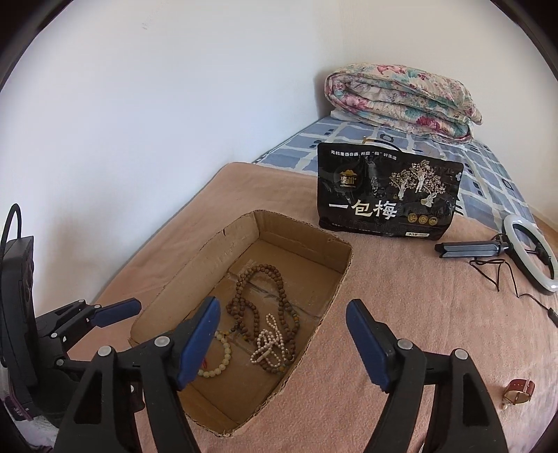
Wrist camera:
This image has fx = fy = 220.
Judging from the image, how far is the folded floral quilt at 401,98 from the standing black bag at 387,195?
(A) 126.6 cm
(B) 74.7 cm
B
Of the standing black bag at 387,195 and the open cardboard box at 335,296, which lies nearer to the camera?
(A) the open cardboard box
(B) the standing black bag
A
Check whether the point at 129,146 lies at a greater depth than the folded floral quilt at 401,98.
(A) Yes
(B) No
B
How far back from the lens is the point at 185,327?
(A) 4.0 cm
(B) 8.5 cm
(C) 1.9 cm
B
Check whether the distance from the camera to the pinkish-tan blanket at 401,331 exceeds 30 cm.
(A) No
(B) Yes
A
